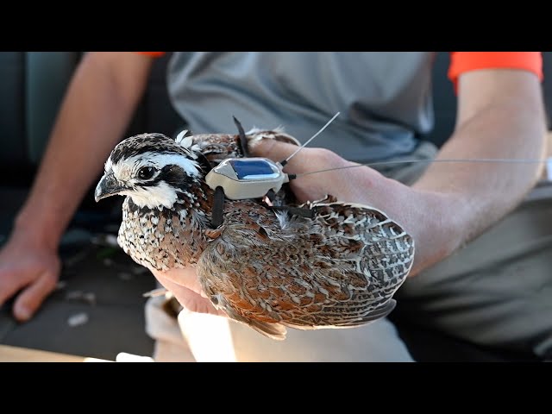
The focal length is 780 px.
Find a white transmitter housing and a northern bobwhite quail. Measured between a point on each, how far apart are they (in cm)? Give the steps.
White transmitter housing: pixel (247, 178), depth ≈ 39.1 cm
Northern bobwhite quail: pixel (255, 239), depth ≈ 40.8 cm
Gap across the image ≈ 3.2 cm
Depth gap = 40.8 − 39.1 = 1.7 cm
Straight-line distance = √(gap across the image² + depth gap²) = √(3.2² + 1.7²) = 3.6 cm
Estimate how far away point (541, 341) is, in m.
0.600
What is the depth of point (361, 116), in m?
0.596
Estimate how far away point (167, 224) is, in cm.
40.2
